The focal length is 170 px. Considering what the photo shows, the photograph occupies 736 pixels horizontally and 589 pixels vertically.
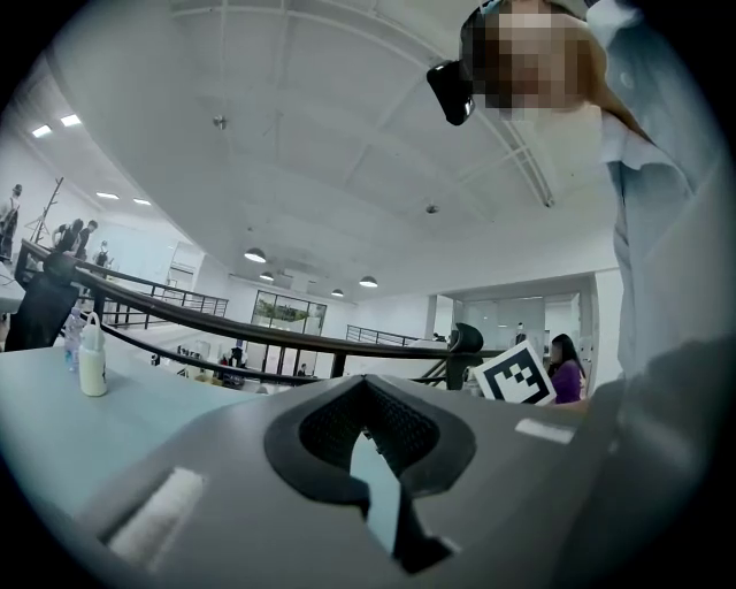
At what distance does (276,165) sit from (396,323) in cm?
482.5

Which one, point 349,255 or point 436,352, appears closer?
point 436,352

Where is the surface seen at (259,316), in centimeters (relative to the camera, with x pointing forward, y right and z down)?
(522.6, -350.3, 84.9)

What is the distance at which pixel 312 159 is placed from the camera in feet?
8.15

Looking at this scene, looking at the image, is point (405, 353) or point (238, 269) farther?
point (238, 269)

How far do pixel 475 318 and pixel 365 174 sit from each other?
472.4cm

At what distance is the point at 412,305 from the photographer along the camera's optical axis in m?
4.75

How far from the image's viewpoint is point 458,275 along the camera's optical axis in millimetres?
3595

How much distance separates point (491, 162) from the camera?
187.5 cm

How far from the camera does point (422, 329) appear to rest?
4.37 metres

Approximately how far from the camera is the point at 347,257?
5717mm

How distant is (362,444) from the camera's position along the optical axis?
423 mm

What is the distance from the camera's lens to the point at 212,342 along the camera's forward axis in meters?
5.00

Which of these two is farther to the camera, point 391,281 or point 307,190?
point 391,281

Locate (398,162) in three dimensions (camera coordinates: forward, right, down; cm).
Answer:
(236.0, 52.9, -203.9)

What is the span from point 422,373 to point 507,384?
301.4 centimetres

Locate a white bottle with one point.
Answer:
[93, 369]

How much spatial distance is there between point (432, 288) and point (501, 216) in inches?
87.18
